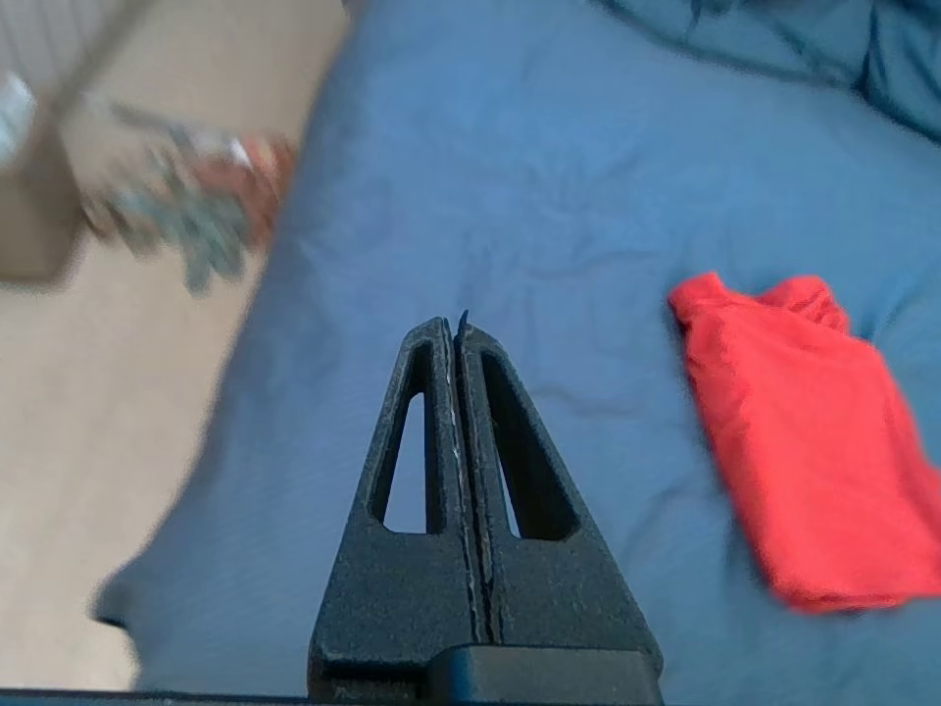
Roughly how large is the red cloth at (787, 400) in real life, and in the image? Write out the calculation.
Actual span ~ 30.1 cm
Opposite edges: (724, 285), (899, 604)
Span in the image = sqrt((899 - 724)**2 + (604 - 285)**2) = 364 px
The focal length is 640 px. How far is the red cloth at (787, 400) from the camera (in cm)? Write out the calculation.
Distance from the camera = focal length * actual span / span in the image = 640 * 30.1 / 364 = 52.9 cm
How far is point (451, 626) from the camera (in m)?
0.072
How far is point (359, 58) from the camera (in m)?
0.779
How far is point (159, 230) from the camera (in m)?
1.295
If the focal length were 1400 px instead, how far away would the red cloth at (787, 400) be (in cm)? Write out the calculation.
Distance from the camera = focal length * actual span / span in the image = 1400 * 30.1 / 364 = 115.8 cm
